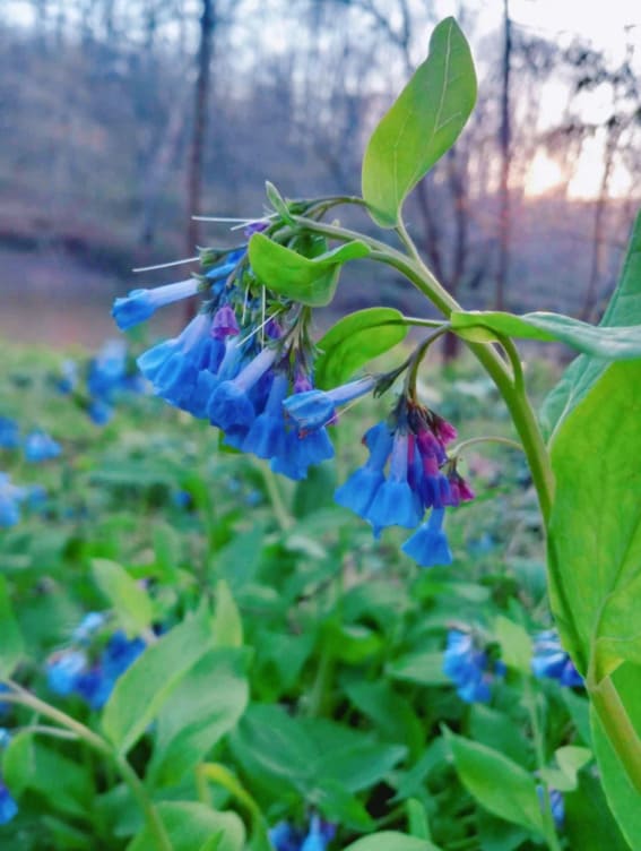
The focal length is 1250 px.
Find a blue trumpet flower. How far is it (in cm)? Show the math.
Pixel: (149, 302)
Opposite edges: (113, 317), (198, 282)
Size in pixels = sqrt((198 - 113)^2 + (317 - 282)^2) = 92 px
Actual size ≈ 2.5 cm
Distance from the camera = focal length * actual size / size in pixels = 1250 * 2.5 / 92 = 34.0 cm
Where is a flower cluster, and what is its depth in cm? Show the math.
Pixel: (288, 406)
Opposite edges: (132, 291), (451, 556)
Size in pixels = sqrt((451 - 132)^2 + (556 - 291)^2) = 415 px
Actual size ≈ 11.0 cm
Distance from the camera = focal length * actual size / size in pixels = 1250 * 11.0 / 415 = 33.1 cm
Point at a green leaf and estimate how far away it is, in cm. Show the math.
Pixel: (419, 125)
Opposite edges: (372, 217), (462, 34)
Size in pixels = sqrt((462 - 372)^2 + (217 - 34)^2) = 204 px
Actual size ≈ 5.2 cm
Distance from the camera = focal length * actual size / size in pixels = 1250 * 5.2 / 204 = 31.9 cm
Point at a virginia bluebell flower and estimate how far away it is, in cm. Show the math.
Pixel: (323, 403)
Opposite edges: (291, 418), (375, 381)
Size in pixels = sqrt((375 - 291)^2 + (418 - 381)^2) = 92 px
Actual size ≈ 2.3 cm
Distance from the camera = focal length * actual size / size in pixels = 1250 * 2.3 / 92 = 31.2 cm
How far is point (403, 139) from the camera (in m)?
0.323
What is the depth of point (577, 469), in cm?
30.3
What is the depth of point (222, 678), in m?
0.453
